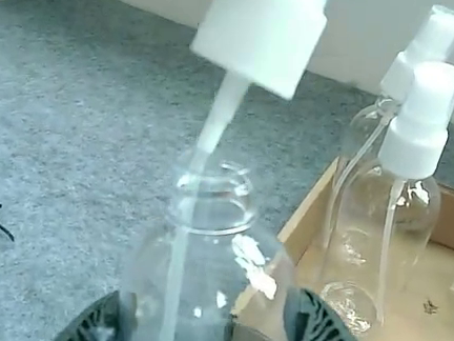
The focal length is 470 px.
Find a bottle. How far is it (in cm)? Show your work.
Location: (241, 308)
Opposite edges: (121, 303), (282, 318)
Size in the image = √((282 - 121)² + (318 - 303)²) = 162 px
True size ≈ 4.1 cm
Depth = focal length · true size / size in the image = 470 · 4.1 / 162 = 11.9 cm
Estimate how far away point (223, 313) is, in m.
0.121
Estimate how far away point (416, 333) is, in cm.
25.2
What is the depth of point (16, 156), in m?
0.356
